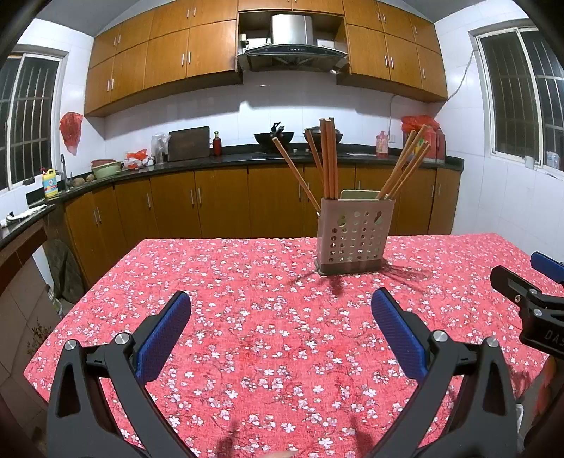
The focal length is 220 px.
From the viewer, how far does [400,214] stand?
5.248 feet

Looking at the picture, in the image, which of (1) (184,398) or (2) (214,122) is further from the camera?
(2) (214,122)

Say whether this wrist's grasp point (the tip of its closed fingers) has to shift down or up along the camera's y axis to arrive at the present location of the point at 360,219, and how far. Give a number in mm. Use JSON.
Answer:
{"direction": "up", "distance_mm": 50}

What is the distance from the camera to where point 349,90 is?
1721 millimetres

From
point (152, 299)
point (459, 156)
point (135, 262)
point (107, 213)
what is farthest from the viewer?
point (459, 156)

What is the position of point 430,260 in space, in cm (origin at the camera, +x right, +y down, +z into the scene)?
(33.8, 7.3, 40.7)

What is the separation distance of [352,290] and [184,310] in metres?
0.297

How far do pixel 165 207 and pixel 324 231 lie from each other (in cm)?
145.3

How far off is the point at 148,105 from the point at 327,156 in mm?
2265

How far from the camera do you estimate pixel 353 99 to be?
1.755 metres

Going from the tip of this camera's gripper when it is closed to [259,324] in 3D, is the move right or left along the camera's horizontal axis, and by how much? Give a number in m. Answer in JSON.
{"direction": "left", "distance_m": 0.029}

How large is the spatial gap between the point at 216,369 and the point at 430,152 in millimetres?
2214

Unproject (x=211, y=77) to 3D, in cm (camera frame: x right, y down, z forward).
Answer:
(-56.9, -122.8, 139.1)

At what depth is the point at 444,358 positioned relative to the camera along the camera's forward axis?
50mm

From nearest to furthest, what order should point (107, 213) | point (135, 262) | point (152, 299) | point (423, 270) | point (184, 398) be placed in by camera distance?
1. point (184, 398)
2. point (152, 299)
3. point (423, 270)
4. point (135, 262)
5. point (107, 213)

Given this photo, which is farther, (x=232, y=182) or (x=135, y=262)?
(x=232, y=182)

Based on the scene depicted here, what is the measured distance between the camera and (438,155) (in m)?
1.626

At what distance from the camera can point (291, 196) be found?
1.495m

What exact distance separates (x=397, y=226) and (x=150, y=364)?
1.878m

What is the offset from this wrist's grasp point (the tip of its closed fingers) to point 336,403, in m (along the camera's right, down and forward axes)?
(0.056, 0.142, 0.030)

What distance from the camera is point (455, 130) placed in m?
1.434

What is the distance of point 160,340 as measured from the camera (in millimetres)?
74

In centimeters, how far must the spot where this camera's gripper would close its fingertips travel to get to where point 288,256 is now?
32.6

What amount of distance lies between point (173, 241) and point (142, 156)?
1790 millimetres

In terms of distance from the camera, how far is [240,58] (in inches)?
50.63

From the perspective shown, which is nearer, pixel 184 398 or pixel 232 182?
pixel 184 398

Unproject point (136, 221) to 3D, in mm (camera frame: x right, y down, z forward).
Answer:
(-1165, -59, 1479)
